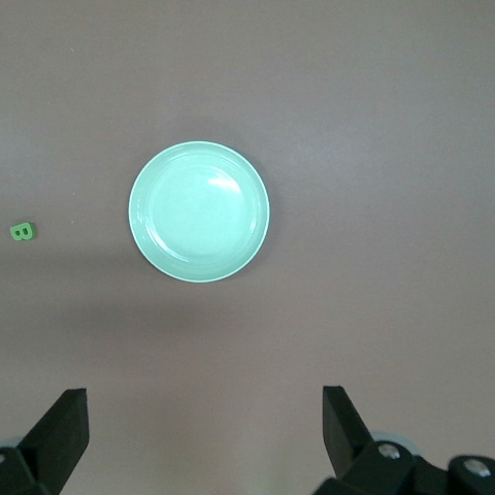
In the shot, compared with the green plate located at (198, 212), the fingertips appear lower.
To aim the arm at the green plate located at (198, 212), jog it 3.3 centimeters left and 6.3 centimeters up.
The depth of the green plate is 58.4 centimeters.
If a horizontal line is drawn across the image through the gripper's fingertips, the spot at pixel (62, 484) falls below it.
